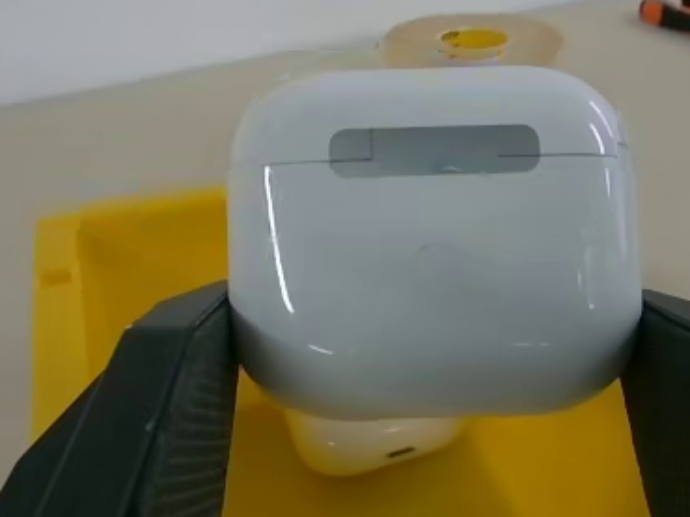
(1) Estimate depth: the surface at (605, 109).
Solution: About 0.093 meters from the camera.
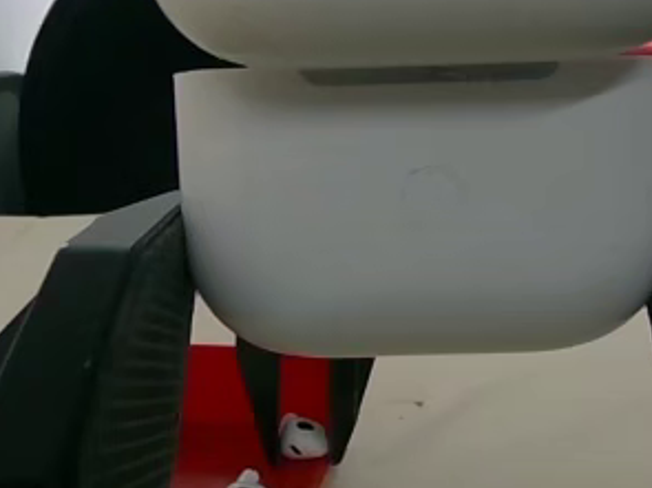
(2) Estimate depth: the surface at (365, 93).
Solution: About 0.083 meters from the camera.
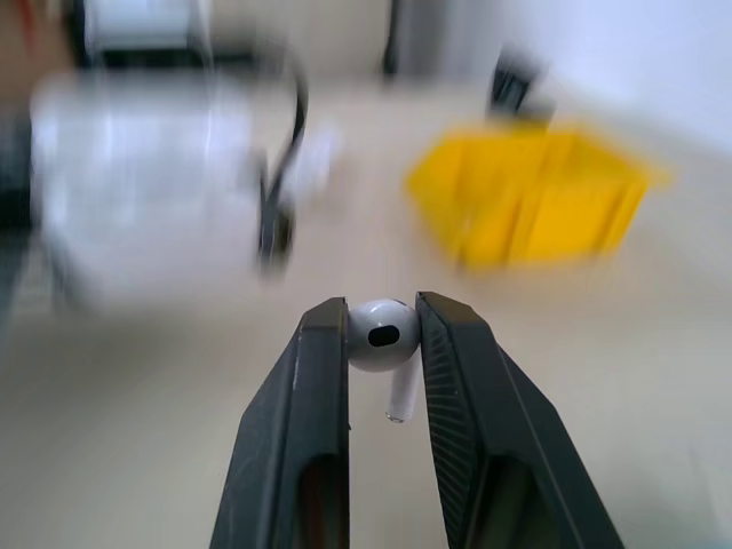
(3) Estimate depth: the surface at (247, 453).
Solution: About 0.061 meters from the camera.
